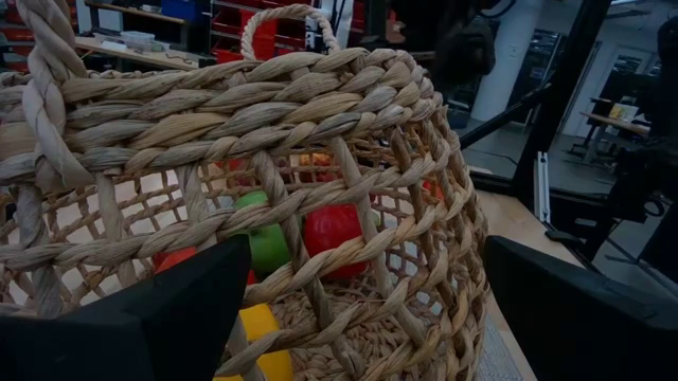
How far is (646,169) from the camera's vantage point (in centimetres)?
69.8

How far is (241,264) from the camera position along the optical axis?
0.319 ft

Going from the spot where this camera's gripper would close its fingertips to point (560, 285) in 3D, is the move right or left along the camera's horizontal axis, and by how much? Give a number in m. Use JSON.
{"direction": "right", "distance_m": 0.038}

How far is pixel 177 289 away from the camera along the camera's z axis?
68 mm

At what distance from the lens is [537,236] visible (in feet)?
1.951

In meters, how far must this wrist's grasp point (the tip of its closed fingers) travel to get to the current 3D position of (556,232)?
0.618

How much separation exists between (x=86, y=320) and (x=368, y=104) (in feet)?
0.289

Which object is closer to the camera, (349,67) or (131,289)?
(131,289)

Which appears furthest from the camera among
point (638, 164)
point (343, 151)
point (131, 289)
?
point (638, 164)

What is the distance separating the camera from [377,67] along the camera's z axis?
11.8 cm

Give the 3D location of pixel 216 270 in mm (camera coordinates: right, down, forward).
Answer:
(-30, 18, 82)

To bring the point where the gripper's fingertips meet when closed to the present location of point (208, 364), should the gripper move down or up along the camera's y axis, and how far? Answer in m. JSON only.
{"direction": "down", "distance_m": 0.021}

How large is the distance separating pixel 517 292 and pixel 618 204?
0.862 meters

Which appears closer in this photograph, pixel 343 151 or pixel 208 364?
pixel 208 364

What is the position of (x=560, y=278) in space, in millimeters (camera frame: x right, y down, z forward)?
(49, 19, 75)

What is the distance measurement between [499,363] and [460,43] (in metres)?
0.333

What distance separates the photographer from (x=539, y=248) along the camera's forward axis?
1.806 feet

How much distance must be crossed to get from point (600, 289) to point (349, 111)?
0.252 ft

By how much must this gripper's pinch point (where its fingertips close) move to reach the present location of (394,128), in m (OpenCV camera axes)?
(0.007, -0.041, 0.004)

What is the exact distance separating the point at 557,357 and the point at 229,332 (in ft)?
0.265

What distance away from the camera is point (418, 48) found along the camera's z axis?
17.67 inches

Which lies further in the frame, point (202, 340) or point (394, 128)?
point (394, 128)

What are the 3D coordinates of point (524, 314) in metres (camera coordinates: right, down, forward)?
(0.047, 0.031, 0.088)

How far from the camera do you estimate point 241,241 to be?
0.325ft

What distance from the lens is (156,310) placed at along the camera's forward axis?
0.060 metres

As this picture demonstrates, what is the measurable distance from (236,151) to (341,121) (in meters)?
0.032

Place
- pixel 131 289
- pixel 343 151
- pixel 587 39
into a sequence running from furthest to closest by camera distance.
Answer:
pixel 587 39
pixel 343 151
pixel 131 289
